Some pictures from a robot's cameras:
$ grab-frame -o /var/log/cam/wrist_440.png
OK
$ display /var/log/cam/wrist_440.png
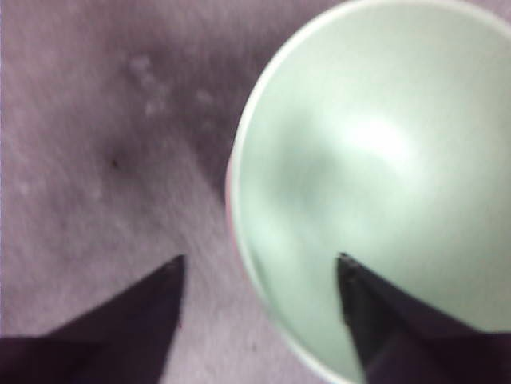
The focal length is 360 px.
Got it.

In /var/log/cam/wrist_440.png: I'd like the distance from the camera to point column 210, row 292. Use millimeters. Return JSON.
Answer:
{"answer_mm": 236}
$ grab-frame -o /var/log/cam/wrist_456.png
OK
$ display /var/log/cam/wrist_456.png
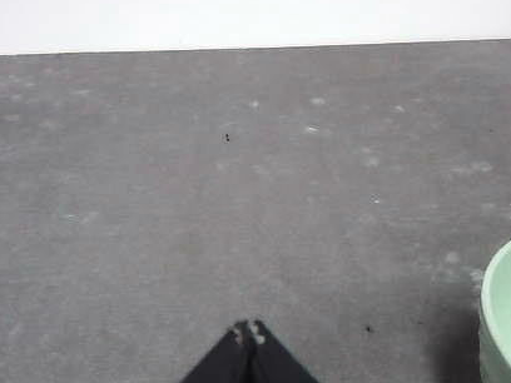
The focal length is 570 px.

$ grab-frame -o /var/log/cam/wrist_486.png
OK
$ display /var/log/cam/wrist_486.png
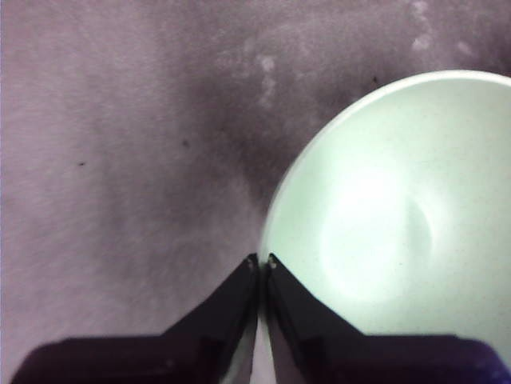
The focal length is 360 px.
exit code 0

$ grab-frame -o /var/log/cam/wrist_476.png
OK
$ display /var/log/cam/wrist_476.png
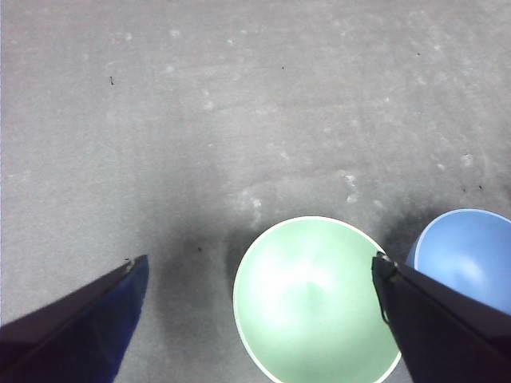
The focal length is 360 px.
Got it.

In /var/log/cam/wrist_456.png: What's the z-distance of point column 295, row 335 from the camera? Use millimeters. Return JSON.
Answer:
{"answer_mm": 299}
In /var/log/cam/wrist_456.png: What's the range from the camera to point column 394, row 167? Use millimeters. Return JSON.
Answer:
{"answer_mm": 468}
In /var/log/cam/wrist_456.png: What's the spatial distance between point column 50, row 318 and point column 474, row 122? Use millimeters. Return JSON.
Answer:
{"answer_mm": 419}
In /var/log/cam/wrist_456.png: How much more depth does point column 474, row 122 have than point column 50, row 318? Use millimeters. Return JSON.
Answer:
{"answer_mm": 234}
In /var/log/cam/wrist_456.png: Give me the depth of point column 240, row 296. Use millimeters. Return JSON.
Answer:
{"answer_mm": 327}
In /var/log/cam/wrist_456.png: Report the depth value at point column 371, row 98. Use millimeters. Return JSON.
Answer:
{"answer_mm": 609}
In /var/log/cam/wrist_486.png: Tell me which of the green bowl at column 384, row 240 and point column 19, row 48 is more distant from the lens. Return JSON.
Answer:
{"answer": "point column 19, row 48"}
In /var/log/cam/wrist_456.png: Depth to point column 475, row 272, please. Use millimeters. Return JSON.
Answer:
{"answer_mm": 345}
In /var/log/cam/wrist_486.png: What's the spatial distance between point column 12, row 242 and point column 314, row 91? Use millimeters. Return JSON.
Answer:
{"answer_mm": 238}
